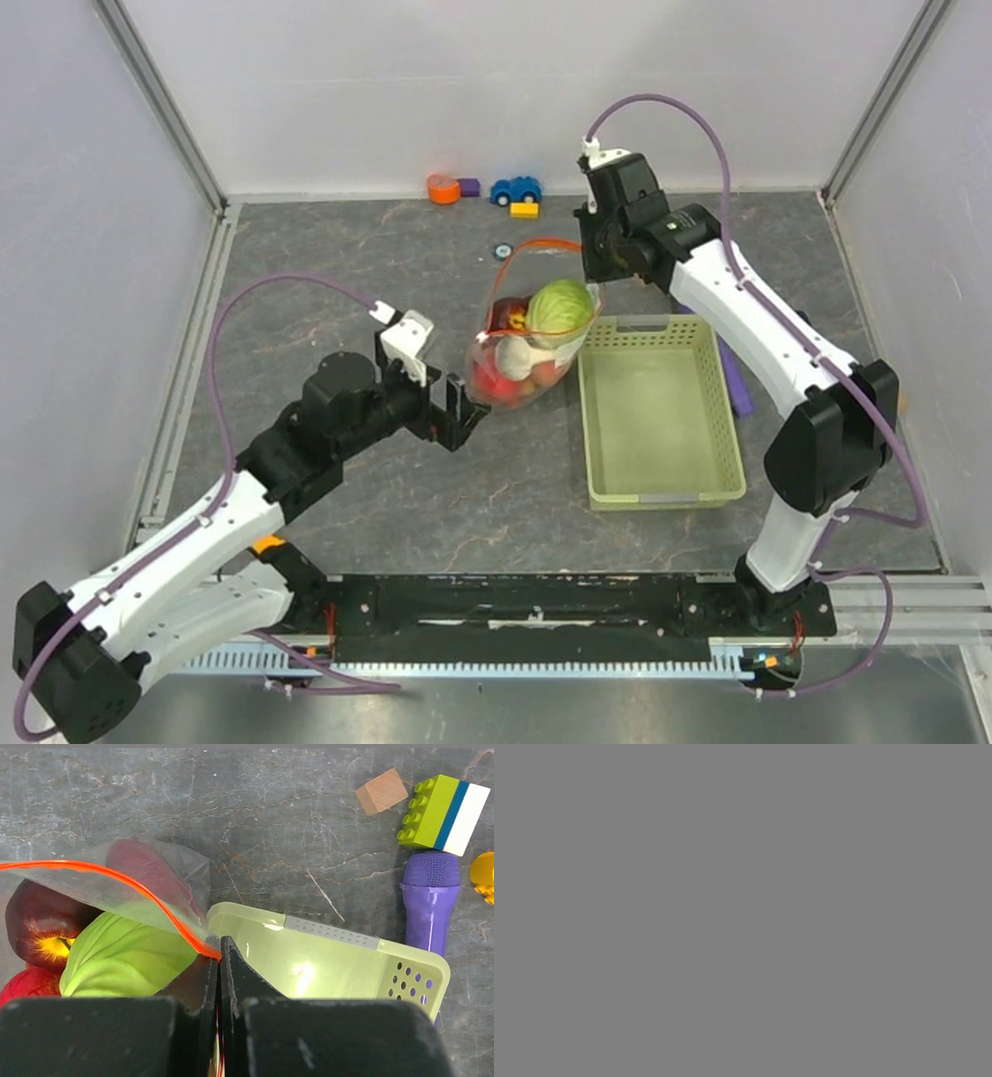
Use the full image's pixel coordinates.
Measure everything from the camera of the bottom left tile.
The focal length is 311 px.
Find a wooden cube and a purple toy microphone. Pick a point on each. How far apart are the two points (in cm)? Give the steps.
Wooden cube: pixel (381, 791), depth ≈ 28.6 cm
Purple toy microphone: pixel (429, 894), depth ≈ 28.5 cm
Difference across the image ≈ 10.5 cm
Depth difference = 28.6 − 28.5 = 0.1 cm
Distance = √(difference across the image² + depth difference²) = √(10.5² + 0.1²) = 10.5 cm
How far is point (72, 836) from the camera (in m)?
0.342
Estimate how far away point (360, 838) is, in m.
0.322
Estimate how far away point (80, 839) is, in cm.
34.2
